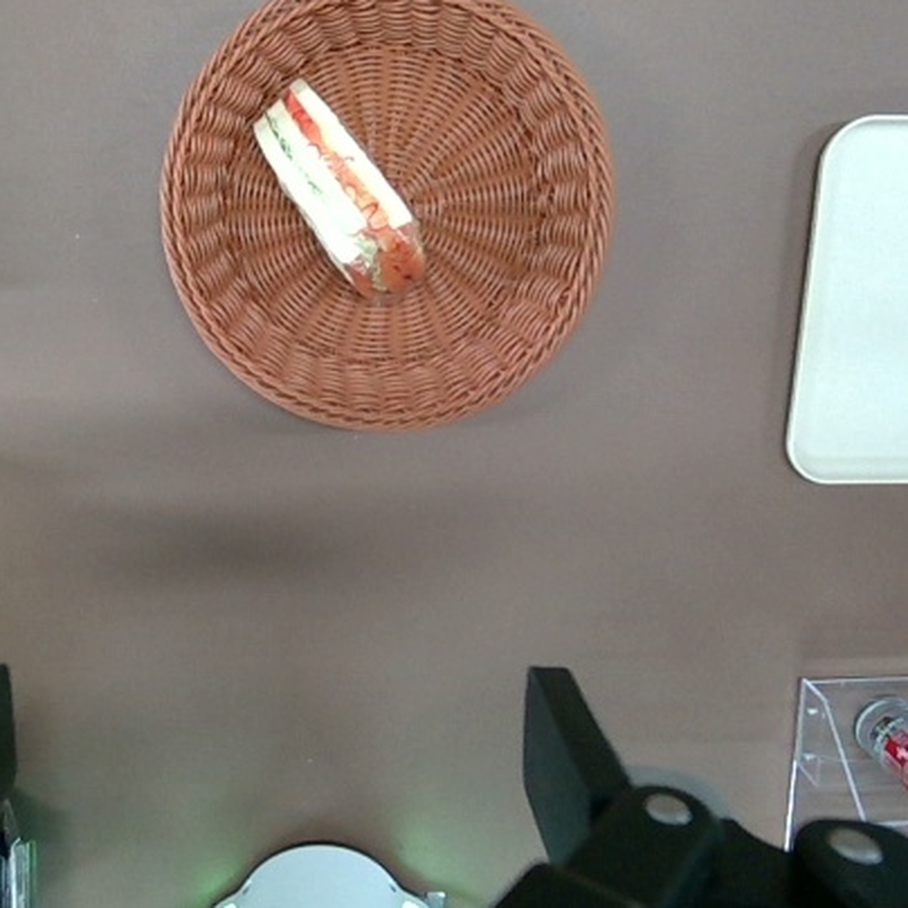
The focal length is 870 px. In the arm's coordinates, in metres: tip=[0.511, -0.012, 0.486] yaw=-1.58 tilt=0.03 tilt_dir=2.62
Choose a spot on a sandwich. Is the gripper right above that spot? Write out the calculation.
Sandwich: at (336, 187)
Going straight down, the gripper lands at: (331, 345)
Error right in the image ≈ 0.006 m
Error up in the image ≈ 0.106 m
Image right, in the arm's axes = (cos(yaw), sin(yaw)) = (cos(-1.58), sin(-1.58)) = (-0.009, -1.000)
Image up, in the arm's axes = (-sin(yaw), cos(yaw)) = (1.000, -0.009)
Move = error right · image right + error up · image up = 0.006 · (-0.009, -1.000) + 0.106 · (1.000, -0.009) = (0.106, -0.007) m
Target = tip + move = (0.511, -0.012) + (0.106, -0.007) = (0.617, -0.019) m
Length of the move = √(0.106² + (-0.007)²) = 0.106 m
Lined up (within 0.02 m)? 0.106 ≥ 0.02, so no
